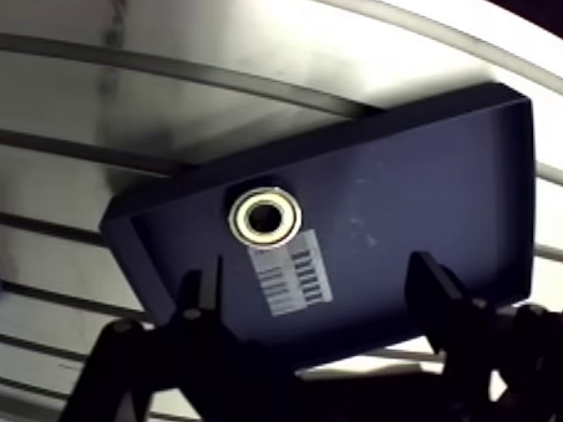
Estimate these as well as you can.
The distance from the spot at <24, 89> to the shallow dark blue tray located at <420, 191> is 206 millimetres.
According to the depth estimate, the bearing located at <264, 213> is 237 millimetres from the camera.
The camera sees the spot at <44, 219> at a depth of 244 millimetres.
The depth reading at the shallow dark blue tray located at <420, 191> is 244 millimetres.
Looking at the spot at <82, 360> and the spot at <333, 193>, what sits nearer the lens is the spot at <333, 193>.
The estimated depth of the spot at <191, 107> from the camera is 216 millimetres.
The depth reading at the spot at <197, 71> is 213 millimetres.
